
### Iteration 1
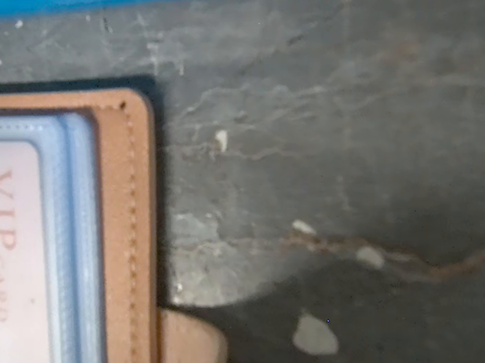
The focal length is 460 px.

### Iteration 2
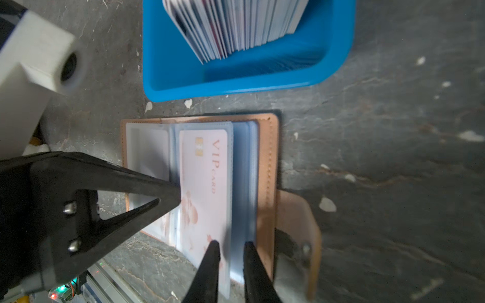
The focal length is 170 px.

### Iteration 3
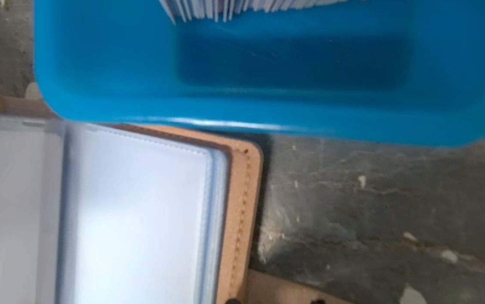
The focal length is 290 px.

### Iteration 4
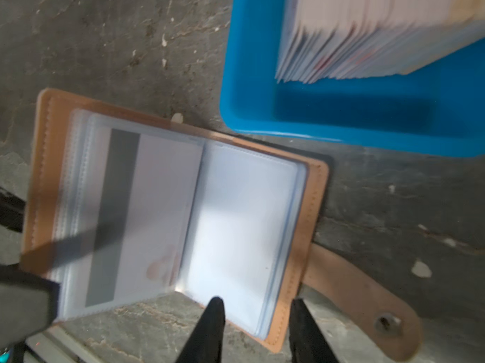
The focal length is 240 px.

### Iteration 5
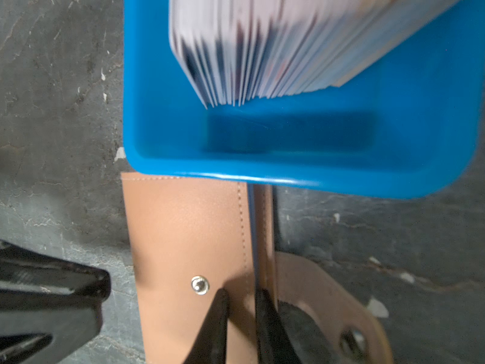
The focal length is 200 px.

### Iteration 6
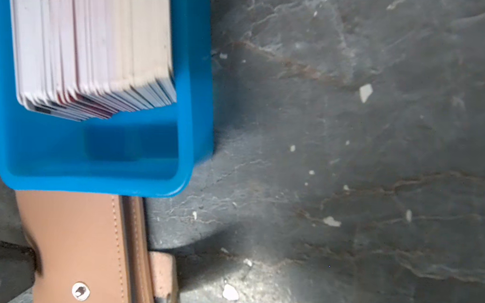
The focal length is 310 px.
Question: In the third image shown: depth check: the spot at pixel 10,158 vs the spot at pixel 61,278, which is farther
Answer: the spot at pixel 61,278

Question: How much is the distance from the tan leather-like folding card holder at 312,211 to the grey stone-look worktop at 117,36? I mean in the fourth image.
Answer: 190 mm

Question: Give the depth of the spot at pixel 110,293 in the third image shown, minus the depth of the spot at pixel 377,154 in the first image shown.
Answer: 35 mm

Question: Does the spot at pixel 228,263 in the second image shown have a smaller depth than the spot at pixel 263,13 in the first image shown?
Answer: no

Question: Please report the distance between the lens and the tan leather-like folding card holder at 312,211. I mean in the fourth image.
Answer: 124 mm

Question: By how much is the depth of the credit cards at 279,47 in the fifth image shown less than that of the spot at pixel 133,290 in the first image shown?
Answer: 38 mm

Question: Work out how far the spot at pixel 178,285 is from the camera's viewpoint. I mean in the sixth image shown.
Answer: 151 mm

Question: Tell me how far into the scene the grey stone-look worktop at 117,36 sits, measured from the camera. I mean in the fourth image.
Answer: 187 mm

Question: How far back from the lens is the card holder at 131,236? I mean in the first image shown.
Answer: 88 mm

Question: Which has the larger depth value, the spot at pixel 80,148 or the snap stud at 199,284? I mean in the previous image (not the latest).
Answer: the spot at pixel 80,148

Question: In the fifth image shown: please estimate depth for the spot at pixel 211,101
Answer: 93 mm

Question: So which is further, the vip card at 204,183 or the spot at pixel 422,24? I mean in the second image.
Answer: the vip card at 204,183

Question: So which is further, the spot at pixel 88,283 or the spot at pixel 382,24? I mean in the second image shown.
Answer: the spot at pixel 88,283

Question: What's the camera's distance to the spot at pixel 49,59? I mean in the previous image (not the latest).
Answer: 166 mm

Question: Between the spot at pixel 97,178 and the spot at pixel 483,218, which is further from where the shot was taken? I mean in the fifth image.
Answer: the spot at pixel 97,178

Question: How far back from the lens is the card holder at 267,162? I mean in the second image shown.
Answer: 102 mm

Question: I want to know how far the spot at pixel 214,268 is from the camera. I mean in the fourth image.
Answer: 149 mm

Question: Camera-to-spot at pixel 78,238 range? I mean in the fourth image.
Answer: 111 mm

